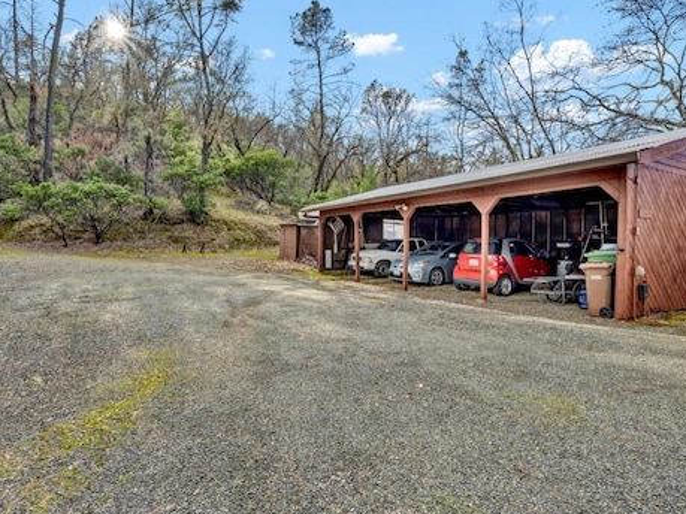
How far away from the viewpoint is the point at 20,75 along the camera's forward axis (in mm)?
23178

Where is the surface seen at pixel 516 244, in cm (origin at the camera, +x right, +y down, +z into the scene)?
(449, -34, 1172)

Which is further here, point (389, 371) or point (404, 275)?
point (404, 275)

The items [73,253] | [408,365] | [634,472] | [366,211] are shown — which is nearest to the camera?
[634,472]

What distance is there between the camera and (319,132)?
29.9 metres

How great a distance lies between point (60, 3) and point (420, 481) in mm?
26913

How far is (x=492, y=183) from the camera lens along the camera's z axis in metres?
9.65

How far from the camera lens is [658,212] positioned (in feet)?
26.4

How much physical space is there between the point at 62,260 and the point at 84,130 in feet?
46.1

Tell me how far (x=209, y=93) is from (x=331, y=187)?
8819 millimetres

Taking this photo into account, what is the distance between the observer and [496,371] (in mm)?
4624

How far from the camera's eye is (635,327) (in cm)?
718

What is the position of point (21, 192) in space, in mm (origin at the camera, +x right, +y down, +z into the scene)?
(-13159, -2666, 18044)

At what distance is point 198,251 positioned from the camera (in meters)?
19.6

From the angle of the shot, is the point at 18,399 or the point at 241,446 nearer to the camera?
the point at 241,446

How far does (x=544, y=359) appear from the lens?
508 cm

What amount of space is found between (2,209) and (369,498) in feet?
72.4

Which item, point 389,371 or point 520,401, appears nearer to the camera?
point 520,401

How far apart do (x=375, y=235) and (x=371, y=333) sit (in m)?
12.6

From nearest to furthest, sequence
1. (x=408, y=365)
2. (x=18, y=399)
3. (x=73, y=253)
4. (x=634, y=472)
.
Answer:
1. (x=634, y=472)
2. (x=18, y=399)
3. (x=408, y=365)
4. (x=73, y=253)

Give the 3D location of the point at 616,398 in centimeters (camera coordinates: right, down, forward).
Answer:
(235, 121, 394)

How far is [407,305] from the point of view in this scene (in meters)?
8.82

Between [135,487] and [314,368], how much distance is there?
225 centimetres
